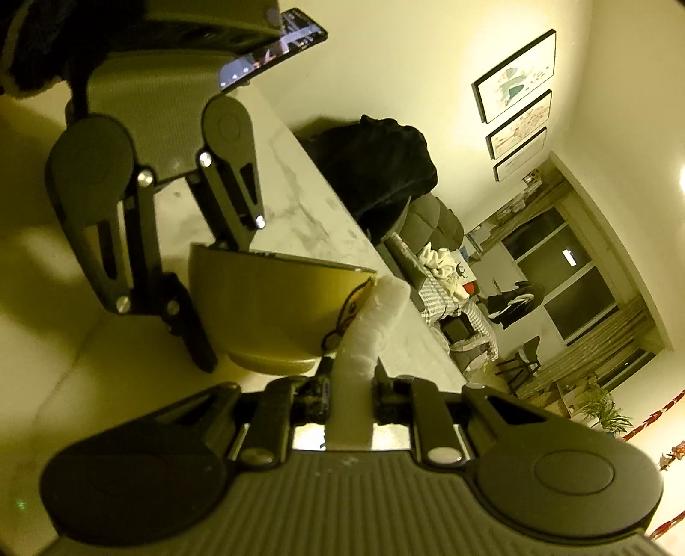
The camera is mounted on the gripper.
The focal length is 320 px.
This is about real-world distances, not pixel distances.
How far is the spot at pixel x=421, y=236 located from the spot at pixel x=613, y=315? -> About 3.49 m apart.
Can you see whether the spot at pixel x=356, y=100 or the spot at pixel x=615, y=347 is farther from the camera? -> The spot at pixel x=615, y=347, by depth.
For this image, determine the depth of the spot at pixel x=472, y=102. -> It's 1.43 m away.
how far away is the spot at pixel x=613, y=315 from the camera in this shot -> Depth: 3.38 m.
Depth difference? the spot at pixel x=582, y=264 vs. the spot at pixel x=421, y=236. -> Roughly 1.53 m.
